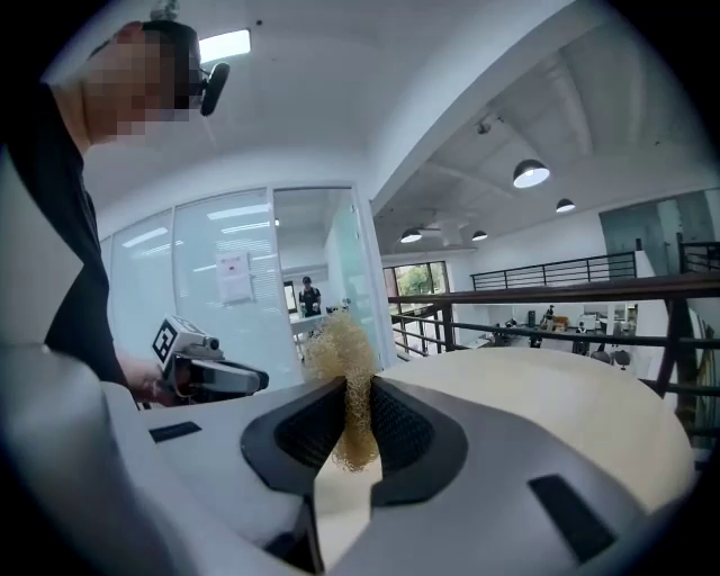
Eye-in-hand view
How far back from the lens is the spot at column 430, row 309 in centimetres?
583 cm.
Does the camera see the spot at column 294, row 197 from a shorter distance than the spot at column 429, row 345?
Yes.
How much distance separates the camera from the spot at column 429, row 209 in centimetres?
473 cm.
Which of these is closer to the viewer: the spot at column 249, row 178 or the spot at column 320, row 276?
The spot at column 249, row 178.
